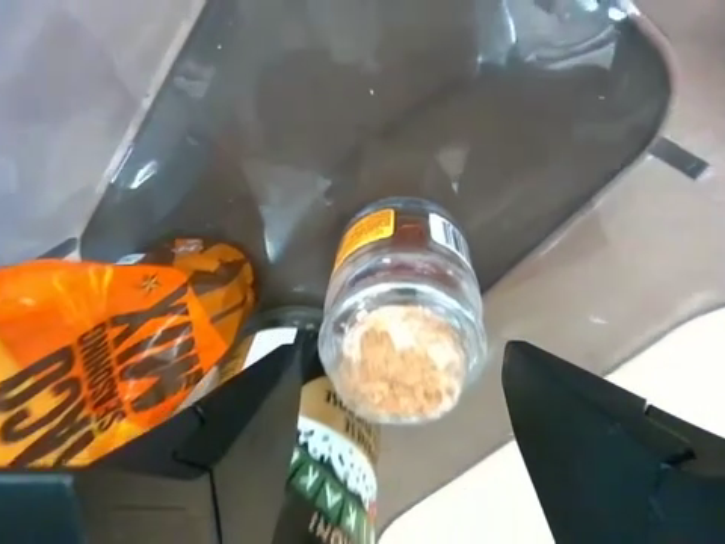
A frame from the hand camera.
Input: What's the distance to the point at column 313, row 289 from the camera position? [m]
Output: 0.174 metres.
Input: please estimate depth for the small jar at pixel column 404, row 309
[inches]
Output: 3.9 inches.
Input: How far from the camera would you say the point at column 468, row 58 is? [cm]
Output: It's about 13.3 centimetres away.
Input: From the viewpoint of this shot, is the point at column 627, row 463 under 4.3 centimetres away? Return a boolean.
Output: false
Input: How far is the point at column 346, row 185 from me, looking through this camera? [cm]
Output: The point at column 346, row 185 sits about 15.4 centimetres away.
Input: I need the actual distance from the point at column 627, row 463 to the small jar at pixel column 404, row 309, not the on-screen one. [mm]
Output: Somewhere around 47 millimetres.
